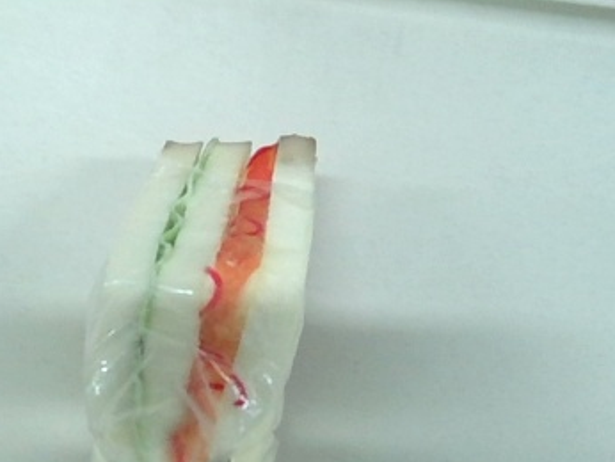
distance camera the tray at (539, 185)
0.269 metres
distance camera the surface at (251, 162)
0.183 metres
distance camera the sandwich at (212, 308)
0.144 metres
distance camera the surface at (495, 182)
0.265 metres
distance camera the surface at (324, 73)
0.249 metres
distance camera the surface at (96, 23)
0.231 metres
